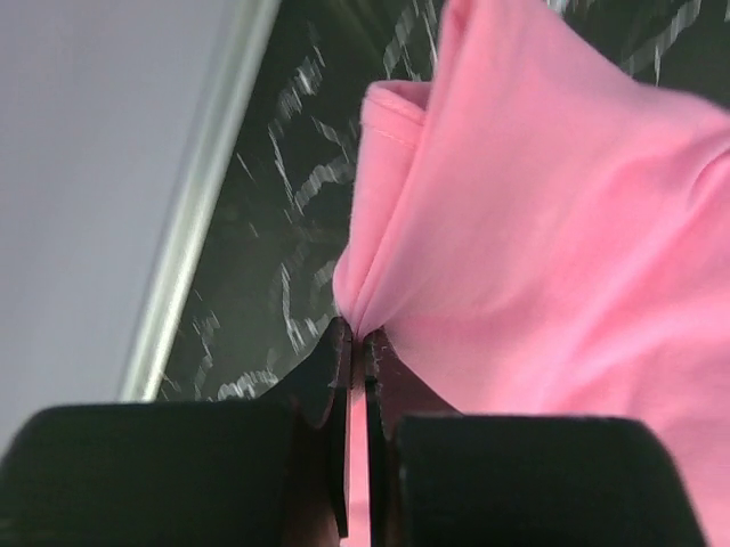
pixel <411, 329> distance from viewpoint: 13.0 centimeters.
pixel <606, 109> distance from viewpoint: 13.2 centimeters.
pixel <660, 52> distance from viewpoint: 17.0 centimeters.
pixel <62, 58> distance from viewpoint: 17.2 centimeters.
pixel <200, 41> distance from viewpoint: 21.7 centimeters.
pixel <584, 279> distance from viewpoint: 14.6 centimeters.
